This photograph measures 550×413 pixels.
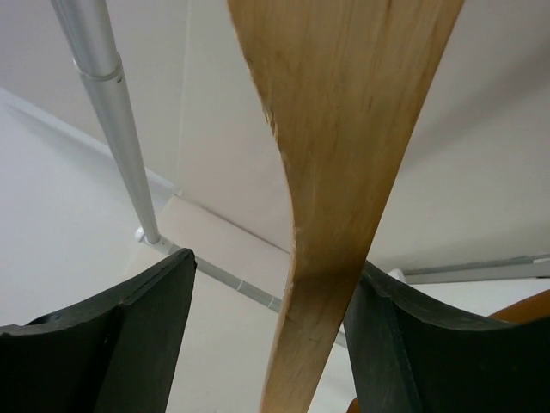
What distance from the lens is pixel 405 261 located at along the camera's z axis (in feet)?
2.26

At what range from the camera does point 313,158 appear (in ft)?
0.31

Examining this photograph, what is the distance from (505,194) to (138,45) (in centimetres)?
52.4

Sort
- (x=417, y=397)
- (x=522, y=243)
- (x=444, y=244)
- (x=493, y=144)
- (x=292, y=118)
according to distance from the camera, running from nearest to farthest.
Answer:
1. (x=417, y=397)
2. (x=292, y=118)
3. (x=493, y=144)
4. (x=522, y=243)
5. (x=444, y=244)

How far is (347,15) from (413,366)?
75 mm

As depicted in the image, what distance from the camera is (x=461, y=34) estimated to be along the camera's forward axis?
258 millimetres

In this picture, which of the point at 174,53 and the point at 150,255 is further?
the point at 150,255

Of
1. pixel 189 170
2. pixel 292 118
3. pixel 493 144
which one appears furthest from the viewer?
pixel 189 170

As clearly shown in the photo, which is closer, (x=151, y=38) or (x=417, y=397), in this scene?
(x=417, y=397)

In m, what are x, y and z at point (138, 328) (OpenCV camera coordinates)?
(-0.036, 0.031, 0.089)

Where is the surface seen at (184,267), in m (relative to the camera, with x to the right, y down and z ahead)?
(-0.035, 0.022, 0.130)

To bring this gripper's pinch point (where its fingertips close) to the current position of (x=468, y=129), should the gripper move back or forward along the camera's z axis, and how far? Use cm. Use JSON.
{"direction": "forward", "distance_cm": 18.3}

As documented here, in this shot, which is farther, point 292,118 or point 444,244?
point 444,244

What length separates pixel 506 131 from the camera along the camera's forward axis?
1.032ft

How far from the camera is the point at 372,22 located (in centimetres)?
7.7

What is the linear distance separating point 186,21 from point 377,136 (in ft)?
1.31

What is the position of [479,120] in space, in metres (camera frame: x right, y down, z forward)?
(0.192, -0.084, 0.317)

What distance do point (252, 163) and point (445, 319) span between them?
1.909ft

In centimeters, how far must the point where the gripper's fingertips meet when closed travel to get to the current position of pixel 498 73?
25.5

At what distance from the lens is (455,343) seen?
49 mm

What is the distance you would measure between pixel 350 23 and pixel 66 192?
1040mm

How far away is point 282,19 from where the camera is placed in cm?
7.6

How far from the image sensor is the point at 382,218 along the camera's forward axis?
0.58 metres

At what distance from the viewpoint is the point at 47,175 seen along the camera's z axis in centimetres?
92.7

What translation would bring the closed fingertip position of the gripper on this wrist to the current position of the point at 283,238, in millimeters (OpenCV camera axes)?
(23, 62, 784)

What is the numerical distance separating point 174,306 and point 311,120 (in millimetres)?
78

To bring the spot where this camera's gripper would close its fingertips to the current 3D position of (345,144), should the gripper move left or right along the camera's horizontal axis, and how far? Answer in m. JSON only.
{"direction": "right", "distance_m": 0.024}
